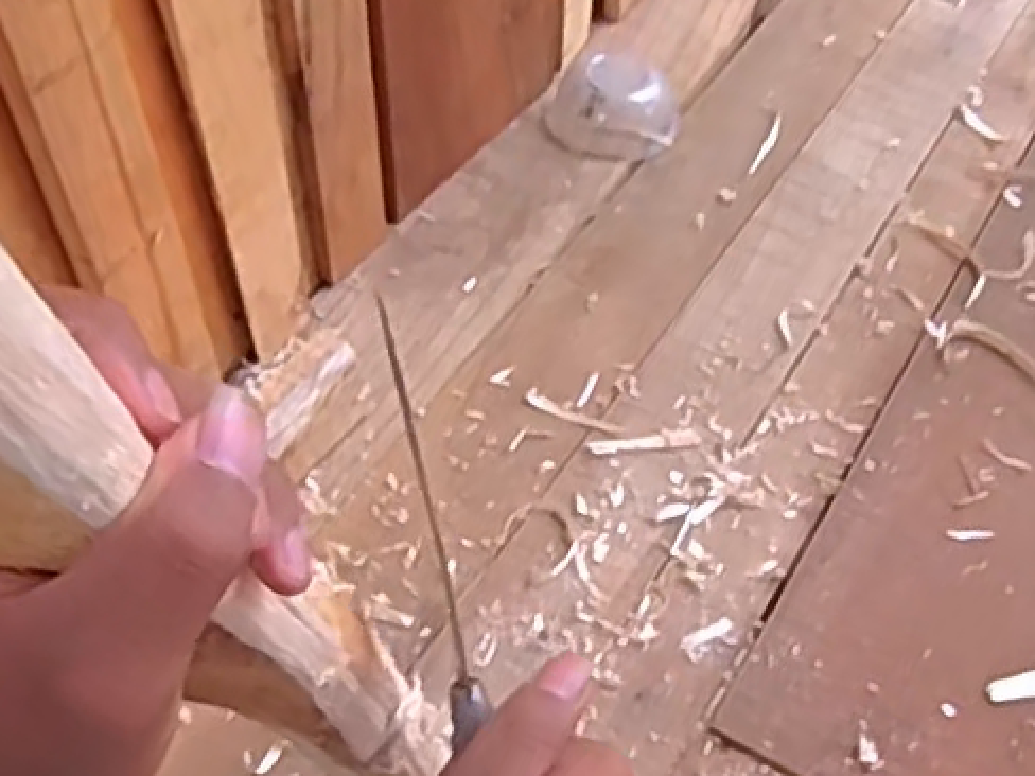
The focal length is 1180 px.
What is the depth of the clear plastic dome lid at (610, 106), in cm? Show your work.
Edges: (541, 118), (679, 117)
True size ≈ 10.4 cm
Size in the image = sqrt((679 - 541)^2 + (118 - 117)^2) = 138 px
Depth = focal length * true size / size in the image = 1180 * 10.4 / 138 = 88.9 cm
